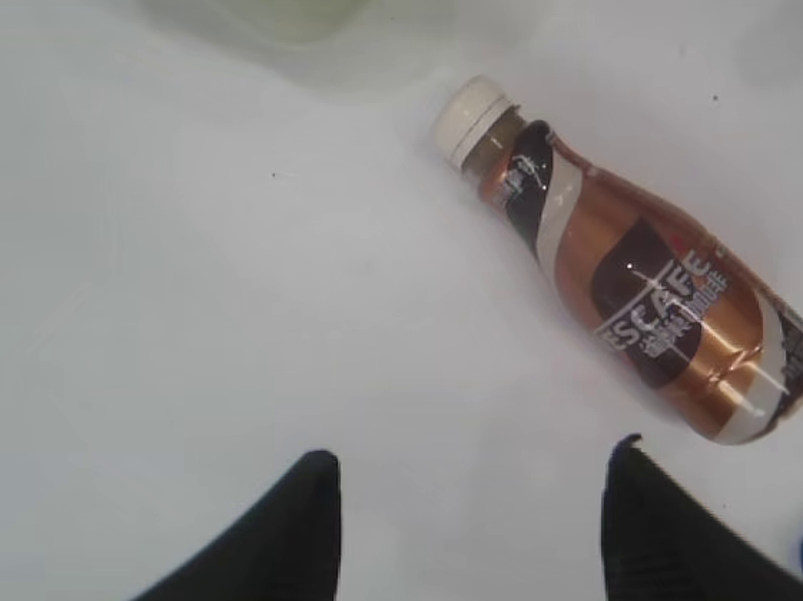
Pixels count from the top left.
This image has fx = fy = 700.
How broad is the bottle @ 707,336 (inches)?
Best guess: 2.0in.
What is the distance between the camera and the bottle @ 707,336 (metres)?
0.241m from the camera.
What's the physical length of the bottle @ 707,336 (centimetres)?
I'd say 16.1cm.
